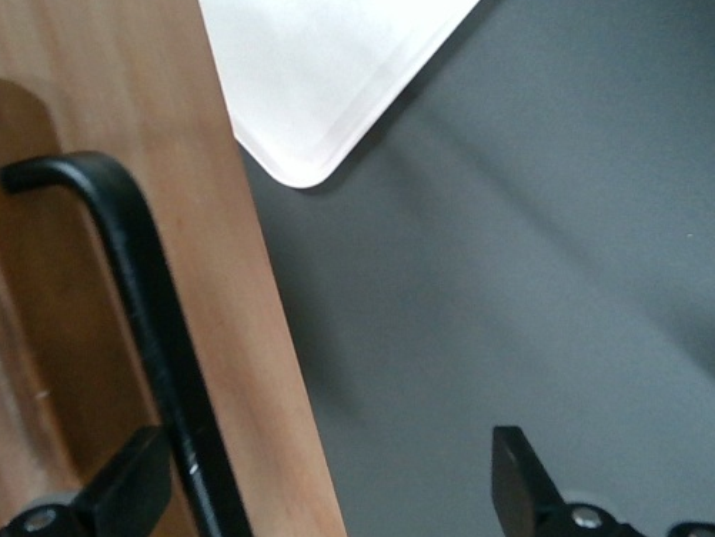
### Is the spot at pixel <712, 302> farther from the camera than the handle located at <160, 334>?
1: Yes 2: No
1

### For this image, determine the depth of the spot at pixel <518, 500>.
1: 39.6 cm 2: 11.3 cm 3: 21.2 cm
2

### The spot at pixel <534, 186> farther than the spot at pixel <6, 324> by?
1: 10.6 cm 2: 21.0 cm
2

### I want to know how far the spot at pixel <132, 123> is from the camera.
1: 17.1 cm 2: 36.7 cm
1

